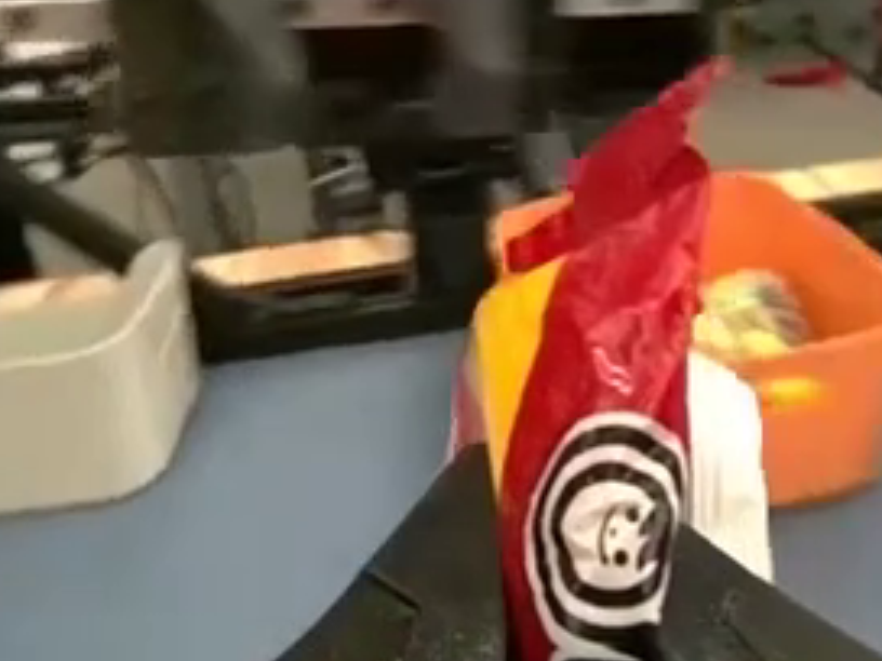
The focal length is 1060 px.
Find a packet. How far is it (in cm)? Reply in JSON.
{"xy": [585, 377], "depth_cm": 7.7}
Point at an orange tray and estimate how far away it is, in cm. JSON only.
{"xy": [822, 387], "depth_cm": 37.8}
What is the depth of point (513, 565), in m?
0.076
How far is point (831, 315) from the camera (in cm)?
46.1
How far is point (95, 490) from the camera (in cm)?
48.2
